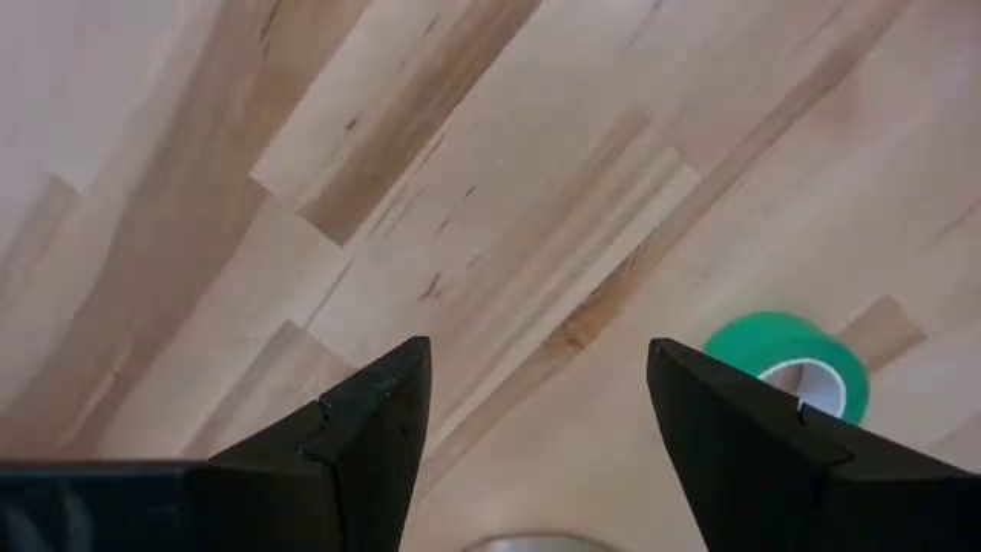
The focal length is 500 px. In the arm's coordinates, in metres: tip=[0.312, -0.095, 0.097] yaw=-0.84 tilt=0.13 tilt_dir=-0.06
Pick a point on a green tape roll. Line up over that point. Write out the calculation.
Green tape roll: at (771, 342)
Going straight down, the gripper lands at: (498, 266)
Gap right in the image ≈ 0.106 m
Gap up in the image ≈ -0.028 m
Image right, in the arm's axes = (cos(yaw), sin(yaw)) = (cos(-0.84), sin(-0.84)) = (0.667, -0.745)
Image up, in the arm's axes = (-sin(yaw), cos(yaw)) = (0.745, 0.667)
Move = gap right · image right + gap up · image up = 0.106 · (0.667, -0.745) + (-0.028) · (0.745, 0.667) = (0.050, -0.098) m
Target = tip + move = (0.312, -0.095) + (0.050, -0.098) = (0.362, -0.193) m
Distance to move = √(0.050² + (-0.098)²) = 0.110 m
Already lined up (within 0.02 m)? 0.110 ≥ 0.02, so no
